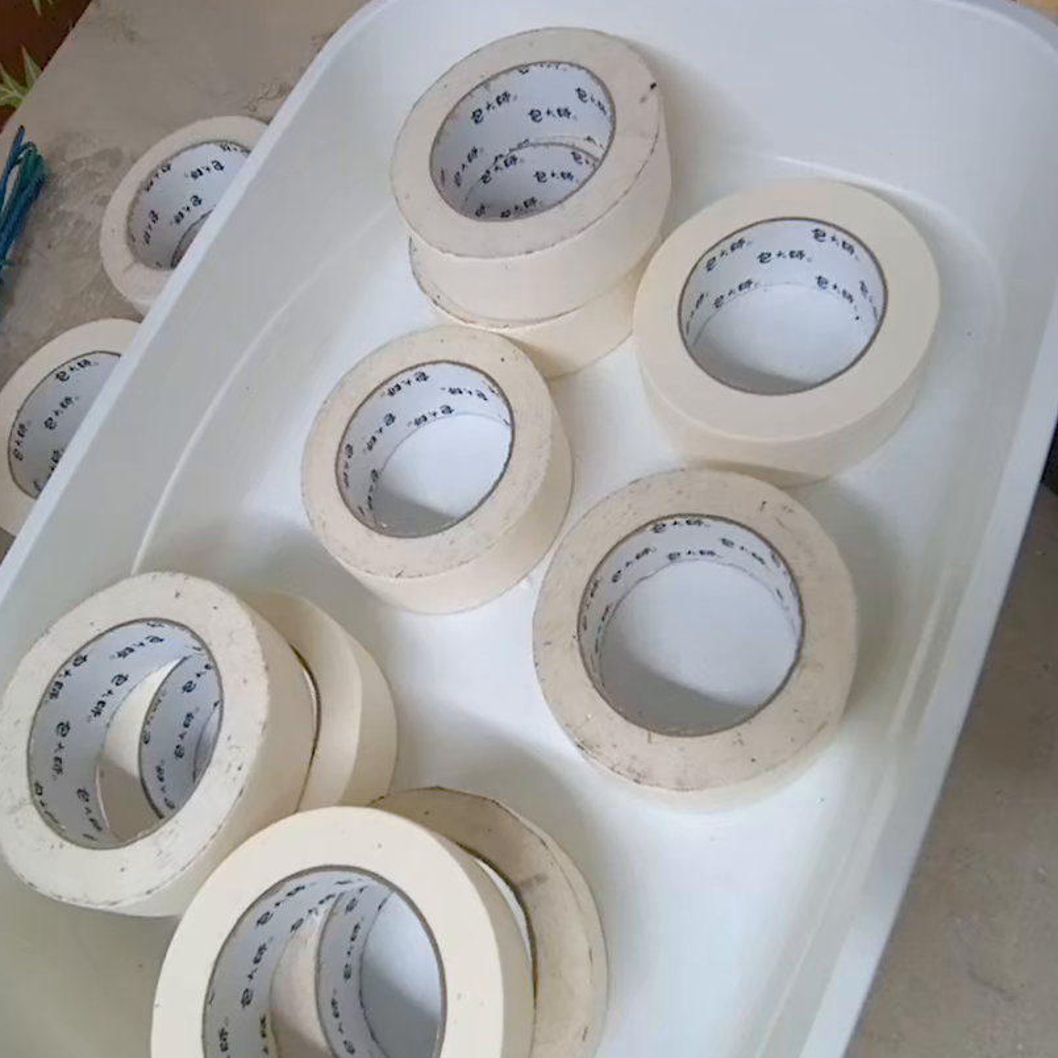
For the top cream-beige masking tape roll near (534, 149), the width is 11 cm.
